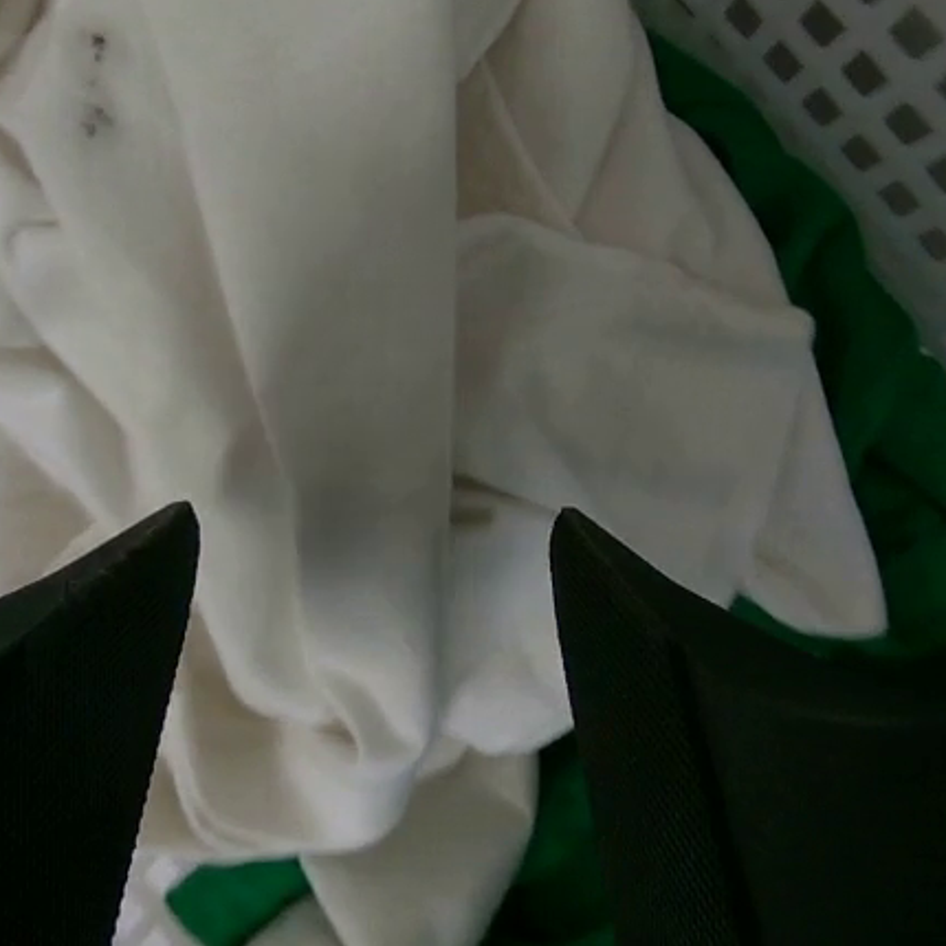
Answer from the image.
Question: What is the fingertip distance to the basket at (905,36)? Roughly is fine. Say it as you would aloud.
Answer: Eleven centimetres.

